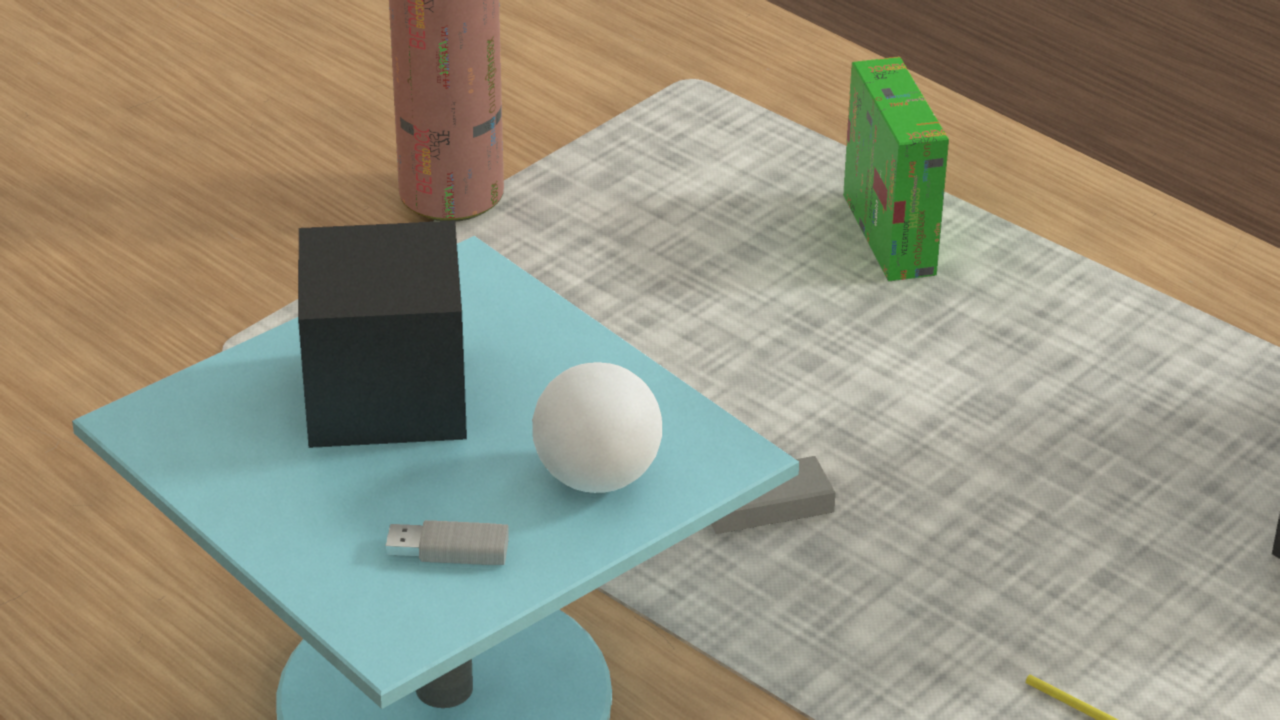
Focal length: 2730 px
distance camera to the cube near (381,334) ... 0.98 m.
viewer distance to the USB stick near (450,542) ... 0.95 m.
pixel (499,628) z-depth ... 0.93 m.
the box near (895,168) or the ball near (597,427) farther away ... The box.
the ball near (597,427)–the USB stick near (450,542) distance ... 0.07 m.
